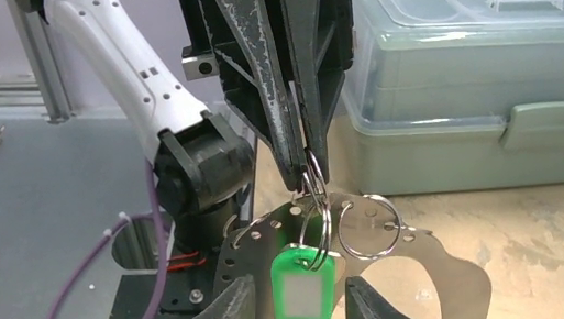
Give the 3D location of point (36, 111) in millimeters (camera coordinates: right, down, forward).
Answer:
(-381, -73, 766)

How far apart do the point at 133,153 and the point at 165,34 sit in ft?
0.634

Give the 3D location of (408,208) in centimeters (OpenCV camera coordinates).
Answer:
(15.6, 6.0, 57.9)

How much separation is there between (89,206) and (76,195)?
32 millimetres

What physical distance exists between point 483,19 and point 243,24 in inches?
16.39

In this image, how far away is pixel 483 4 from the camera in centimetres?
53.5

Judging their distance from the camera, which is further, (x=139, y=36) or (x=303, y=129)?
(x=139, y=36)

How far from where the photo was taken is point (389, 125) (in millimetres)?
519

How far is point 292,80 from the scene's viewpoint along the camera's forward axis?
0.162m

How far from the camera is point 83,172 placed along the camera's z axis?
640 mm

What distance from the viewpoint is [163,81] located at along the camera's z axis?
0.460 meters

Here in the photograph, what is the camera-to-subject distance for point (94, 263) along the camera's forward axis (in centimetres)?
51.4

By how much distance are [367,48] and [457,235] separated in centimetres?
23.6

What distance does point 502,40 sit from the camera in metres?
0.478

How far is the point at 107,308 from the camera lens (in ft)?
1.530

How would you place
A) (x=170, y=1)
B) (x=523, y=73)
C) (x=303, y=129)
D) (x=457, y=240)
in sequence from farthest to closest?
1. (x=170, y=1)
2. (x=457, y=240)
3. (x=523, y=73)
4. (x=303, y=129)

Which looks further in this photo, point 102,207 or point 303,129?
point 102,207

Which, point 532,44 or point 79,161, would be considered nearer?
point 532,44

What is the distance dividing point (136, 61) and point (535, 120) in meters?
0.420

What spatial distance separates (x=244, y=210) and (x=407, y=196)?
0.204 meters

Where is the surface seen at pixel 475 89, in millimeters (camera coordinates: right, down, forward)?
(207, -74, 504)

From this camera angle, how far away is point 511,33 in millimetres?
478

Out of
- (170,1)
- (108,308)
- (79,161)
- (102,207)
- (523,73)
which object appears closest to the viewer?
(108,308)
